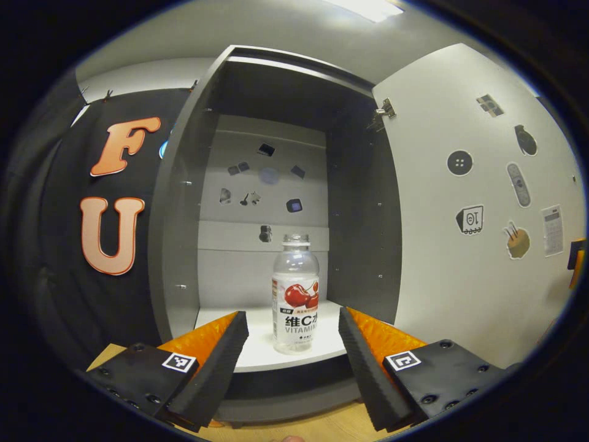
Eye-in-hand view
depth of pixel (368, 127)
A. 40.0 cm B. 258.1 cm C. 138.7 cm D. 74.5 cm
A. 40.0 cm

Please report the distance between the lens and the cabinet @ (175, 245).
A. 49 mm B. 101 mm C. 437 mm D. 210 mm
D. 210 mm

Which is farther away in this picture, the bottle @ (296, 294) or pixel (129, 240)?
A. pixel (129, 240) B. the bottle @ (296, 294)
A. pixel (129, 240)

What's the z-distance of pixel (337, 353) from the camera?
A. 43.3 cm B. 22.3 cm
B. 22.3 cm

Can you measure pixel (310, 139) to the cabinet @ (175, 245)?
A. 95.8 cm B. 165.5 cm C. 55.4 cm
C. 55.4 cm

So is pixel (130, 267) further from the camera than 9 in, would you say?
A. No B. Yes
B. Yes

